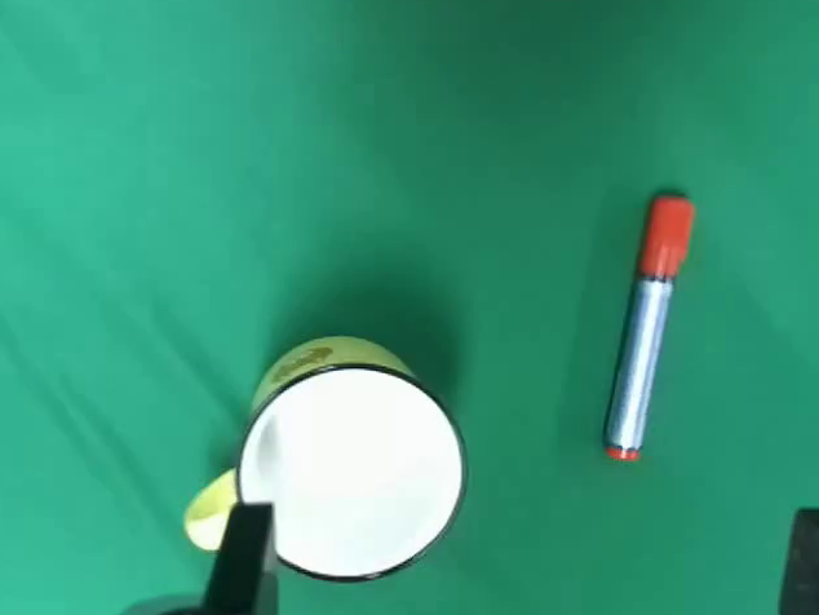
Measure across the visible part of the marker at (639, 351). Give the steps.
True size ~ 13.0 cm
Endpoints: (615, 459), (676, 197)
Size in the image = sqrt((676 - 615)**2 + (459 - 197)**2) = 269 px
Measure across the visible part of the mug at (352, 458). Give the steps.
True size ~ 9.9 cm
Endpoints: (290, 566), (406, 366)
Size in the image = sqrt((406 - 290)**2 + (566 - 366)**2) = 231 px
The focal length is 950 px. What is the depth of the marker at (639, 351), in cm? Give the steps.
Depth = focal length * true size / size in the image = 950 * 13.0 / 269 = 45.9 cm
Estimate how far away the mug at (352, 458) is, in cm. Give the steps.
Depth = focal length * true size / size in the image = 950 * 9.9 / 231 = 40.7 cm
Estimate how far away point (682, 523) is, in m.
0.510
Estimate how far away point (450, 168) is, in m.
0.443
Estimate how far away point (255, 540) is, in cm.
14.1
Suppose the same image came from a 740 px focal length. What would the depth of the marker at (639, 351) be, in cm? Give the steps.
Depth = focal length * true size / size in the image = 740 * 13.0 / 269 = 35.8 cm
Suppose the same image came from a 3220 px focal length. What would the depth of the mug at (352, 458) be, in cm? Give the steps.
Depth = focal length * true size / size in the image = 3220 * 9.9 / 231 = 138.0 cm
